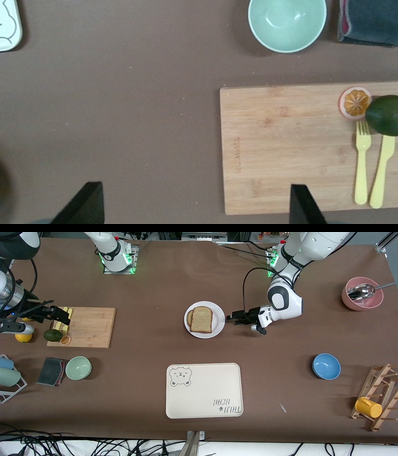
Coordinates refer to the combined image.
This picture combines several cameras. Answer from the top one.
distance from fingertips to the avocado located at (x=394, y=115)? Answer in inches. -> around 17.1 inches
